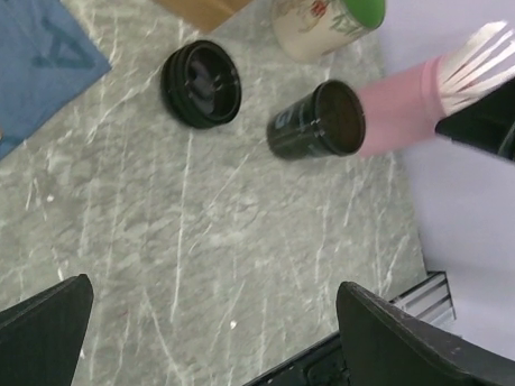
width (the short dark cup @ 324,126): 71 mm
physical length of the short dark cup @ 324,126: 117 mm
